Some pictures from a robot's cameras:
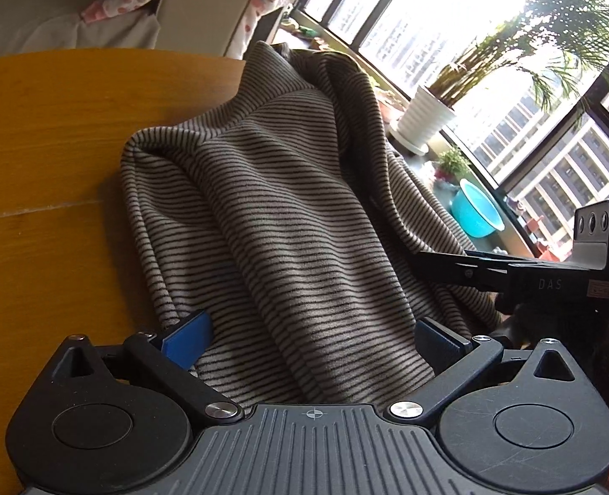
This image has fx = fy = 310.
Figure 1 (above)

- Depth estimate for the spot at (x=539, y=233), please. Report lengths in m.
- 1.69 m
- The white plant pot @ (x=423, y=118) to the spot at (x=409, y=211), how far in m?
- 1.86 m
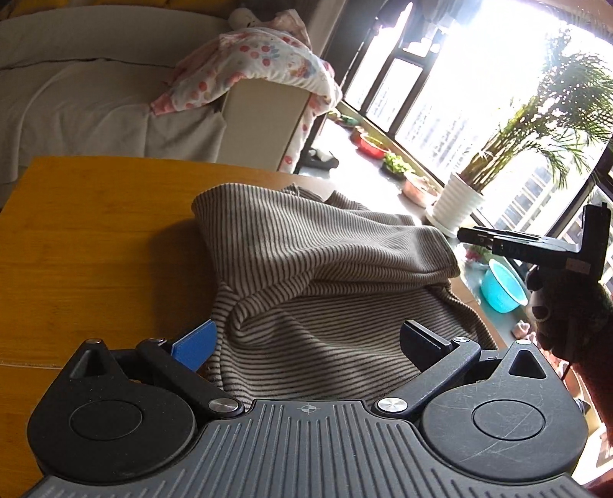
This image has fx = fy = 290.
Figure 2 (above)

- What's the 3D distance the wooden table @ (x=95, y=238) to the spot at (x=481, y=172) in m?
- 2.06 m
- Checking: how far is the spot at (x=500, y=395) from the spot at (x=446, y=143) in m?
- 2.87 m
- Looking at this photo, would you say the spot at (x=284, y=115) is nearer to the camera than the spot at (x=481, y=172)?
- Yes
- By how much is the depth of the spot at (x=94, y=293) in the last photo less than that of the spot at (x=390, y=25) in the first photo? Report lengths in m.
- 2.16 m
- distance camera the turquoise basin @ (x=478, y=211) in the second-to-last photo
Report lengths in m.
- 1.59 m
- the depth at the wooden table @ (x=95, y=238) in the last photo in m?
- 0.20 m
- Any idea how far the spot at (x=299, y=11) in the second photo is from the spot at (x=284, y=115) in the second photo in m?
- 0.59 m
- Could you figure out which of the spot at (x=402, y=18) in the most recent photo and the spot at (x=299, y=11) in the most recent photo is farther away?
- The spot at (x=402, y=18) in the most recent photo
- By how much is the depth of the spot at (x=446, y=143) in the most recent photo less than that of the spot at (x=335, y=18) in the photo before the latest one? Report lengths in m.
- 0.47 m
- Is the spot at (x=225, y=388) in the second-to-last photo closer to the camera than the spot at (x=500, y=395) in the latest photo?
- No
